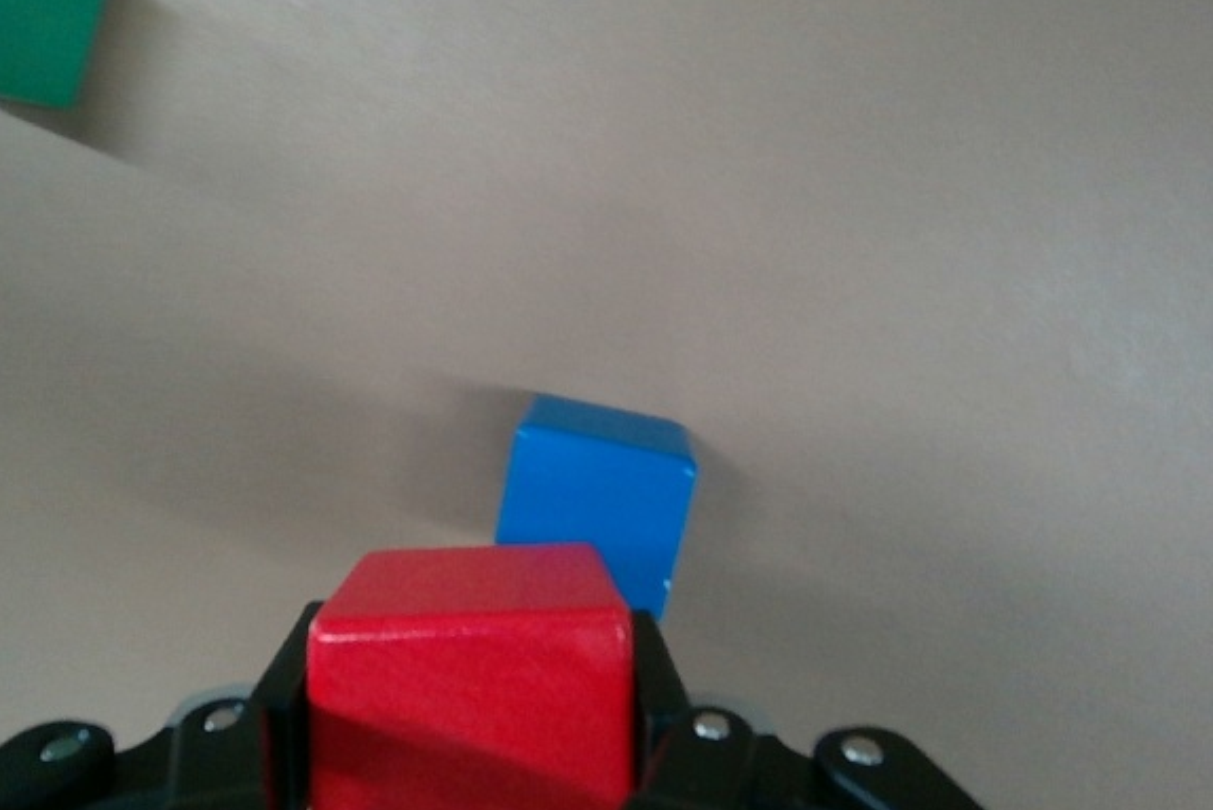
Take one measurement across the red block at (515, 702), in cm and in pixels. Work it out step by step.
Physical size ~ 5.0 cm
Opposite edges: (311, 702), (630, 702)
Apparent size = 630 - 311 = 319 px
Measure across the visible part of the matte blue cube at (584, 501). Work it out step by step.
Physical size ~ 4.7 cm
Opposite edges: (508, 484), (684, 523)
Apparent size = sqrt((684 - 508)**2 + (523 - 484)**2) = 180 px
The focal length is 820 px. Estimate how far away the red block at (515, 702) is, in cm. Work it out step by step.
Distance = focal length * physical size / apparent size = 820 * 5.0 / 319 = 12.9 cm
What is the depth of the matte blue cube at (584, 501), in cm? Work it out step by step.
Distance = focal length * physical size / apparent size = 820 * 4.7 / 180 = 21.4 cm
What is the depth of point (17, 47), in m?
0.23
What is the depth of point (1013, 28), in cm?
23.5
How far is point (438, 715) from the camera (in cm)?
12.7
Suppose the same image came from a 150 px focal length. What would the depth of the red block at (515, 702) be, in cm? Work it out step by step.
Distance = focal length * physical size / apparent size = 150 * 5.0 / 319 = 2.4 cm
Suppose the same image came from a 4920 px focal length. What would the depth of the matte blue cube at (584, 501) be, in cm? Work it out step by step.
Distance = focal length * physical size / apparent size = 4920 * 4.7 / 180 = 128.5 cm
